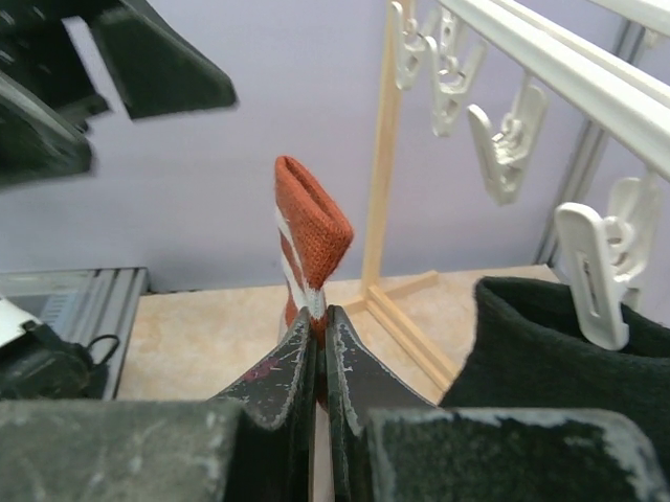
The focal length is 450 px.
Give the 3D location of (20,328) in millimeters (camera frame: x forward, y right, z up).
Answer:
(415, -291, -72)

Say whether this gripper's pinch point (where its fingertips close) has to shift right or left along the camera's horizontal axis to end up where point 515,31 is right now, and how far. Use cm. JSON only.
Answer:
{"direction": "right", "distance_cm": 7.0}

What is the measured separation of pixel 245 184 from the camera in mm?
694

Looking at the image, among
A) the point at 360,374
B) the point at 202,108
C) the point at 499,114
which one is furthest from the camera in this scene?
the point at 499,114

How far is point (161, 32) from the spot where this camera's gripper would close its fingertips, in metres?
0.140

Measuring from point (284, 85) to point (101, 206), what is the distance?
32.8cm

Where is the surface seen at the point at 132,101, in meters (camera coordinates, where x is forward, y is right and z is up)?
(0.218, -0.098, 0.072)

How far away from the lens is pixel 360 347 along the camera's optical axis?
0.351 ft

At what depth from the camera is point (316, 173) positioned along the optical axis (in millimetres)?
703

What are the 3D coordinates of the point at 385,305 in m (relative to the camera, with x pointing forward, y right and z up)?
(0.662, 0.074, -0.080)

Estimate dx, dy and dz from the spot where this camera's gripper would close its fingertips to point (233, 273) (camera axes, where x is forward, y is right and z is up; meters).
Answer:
(0.639, -0.172, -0.018)

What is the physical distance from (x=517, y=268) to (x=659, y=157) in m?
0.747

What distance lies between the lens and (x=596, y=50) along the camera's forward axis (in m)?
0.143

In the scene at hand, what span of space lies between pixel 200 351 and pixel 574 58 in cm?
56.9

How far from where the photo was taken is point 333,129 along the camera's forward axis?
2.191ft

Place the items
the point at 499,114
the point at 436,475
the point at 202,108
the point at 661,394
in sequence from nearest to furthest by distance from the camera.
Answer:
the point at 436,475
the point at 661,394
the point at 202,108
the point at 499,114

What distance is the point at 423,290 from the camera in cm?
74.8

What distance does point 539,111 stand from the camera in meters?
0.175

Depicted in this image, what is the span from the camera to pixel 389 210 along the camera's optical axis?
76.9 cm

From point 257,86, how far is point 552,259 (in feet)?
2.049

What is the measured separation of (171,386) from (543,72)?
545 millimetres

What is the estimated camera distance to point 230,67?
594 mm

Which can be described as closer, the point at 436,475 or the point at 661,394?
the point at 436,475

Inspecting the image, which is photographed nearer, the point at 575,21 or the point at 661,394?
the point at 661,394

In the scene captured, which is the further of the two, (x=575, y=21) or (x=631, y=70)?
(x=575, y=21)

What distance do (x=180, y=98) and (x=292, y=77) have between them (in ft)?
1.455

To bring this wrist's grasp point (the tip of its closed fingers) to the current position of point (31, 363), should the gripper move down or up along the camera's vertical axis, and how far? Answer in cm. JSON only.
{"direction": "down", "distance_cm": 8.0}
